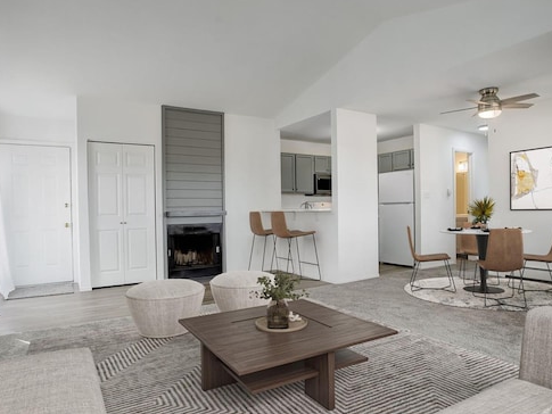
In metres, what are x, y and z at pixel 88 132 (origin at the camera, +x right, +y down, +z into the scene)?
(-2.63, -1.04, 5.34)

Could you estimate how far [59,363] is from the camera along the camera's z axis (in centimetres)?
169

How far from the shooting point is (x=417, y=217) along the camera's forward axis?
6574 millimetres

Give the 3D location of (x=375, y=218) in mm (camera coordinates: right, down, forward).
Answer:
(1515, 183, 5707)

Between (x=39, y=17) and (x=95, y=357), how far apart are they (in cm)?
319

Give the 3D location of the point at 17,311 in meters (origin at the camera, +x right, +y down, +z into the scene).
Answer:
(-2.95, 1.19, 4.33)

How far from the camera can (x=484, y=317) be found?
3557 mm

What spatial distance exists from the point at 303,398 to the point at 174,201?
432cm

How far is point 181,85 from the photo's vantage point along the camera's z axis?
5.32 m

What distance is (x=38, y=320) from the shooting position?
390 cm

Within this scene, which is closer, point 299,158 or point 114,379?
point 114,379

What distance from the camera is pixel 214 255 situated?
244 inches

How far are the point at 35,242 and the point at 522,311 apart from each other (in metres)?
6.83

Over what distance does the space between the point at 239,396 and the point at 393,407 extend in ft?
2.77

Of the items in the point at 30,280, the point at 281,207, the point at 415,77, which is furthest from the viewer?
the point at 281,207

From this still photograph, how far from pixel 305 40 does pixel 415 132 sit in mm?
2869

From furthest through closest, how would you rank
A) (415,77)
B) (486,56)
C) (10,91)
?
(10,91), (415,77), (486,56)

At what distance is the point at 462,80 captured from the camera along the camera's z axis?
168 inches

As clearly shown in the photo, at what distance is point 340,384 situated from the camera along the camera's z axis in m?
2.23

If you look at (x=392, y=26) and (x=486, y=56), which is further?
(x=392, y=26)

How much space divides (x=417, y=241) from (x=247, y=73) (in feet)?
13.2

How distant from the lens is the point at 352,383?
2.24 m
